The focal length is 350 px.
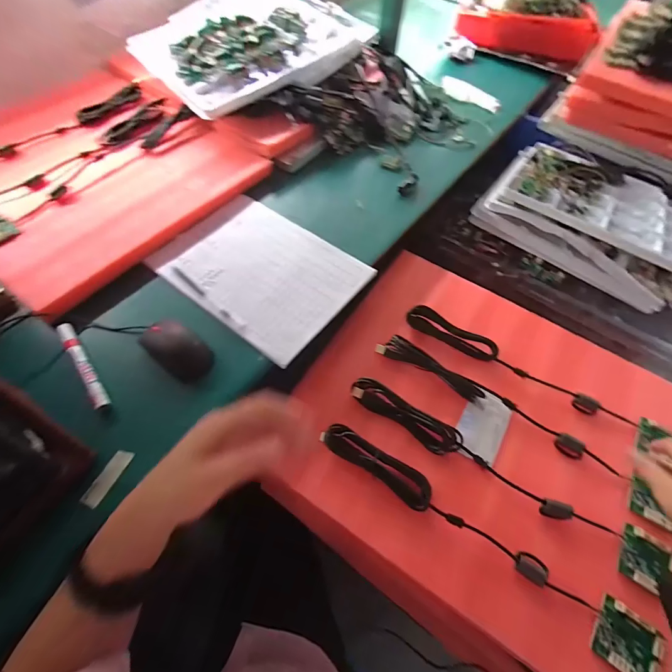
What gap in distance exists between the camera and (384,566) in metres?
0.497

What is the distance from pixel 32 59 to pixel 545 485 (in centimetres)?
119.4

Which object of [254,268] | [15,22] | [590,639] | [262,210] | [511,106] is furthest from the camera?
[511,106]

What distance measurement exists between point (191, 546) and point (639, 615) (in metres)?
0.460

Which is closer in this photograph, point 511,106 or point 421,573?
point 421,573

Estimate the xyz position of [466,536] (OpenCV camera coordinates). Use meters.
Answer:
(0.152, 0.232, 0.409)

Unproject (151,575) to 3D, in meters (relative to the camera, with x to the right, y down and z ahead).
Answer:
(-0.147, 0.190, 0.280)

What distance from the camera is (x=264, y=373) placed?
47.0 centimetres

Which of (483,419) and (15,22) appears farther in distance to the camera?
(15,22)

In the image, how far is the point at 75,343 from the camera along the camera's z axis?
0.451 m

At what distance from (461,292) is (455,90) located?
0.518 meters

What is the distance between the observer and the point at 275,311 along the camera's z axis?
1.643ft

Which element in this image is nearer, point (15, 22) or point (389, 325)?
point (389, 325)

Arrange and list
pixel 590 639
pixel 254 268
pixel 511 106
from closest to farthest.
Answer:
1. pixel 590 639
2. pixel 254 268
3. pixel 511 106

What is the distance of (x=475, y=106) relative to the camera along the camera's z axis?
775 mm

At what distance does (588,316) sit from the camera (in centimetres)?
66.5

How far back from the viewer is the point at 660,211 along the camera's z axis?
2.169ft

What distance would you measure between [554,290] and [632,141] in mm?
352

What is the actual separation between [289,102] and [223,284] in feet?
1.244

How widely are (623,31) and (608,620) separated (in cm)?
101.6

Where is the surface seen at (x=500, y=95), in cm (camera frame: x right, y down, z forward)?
(40.5, -59.4, 87.2)

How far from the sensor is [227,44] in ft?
2.141

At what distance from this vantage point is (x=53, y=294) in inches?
18.64
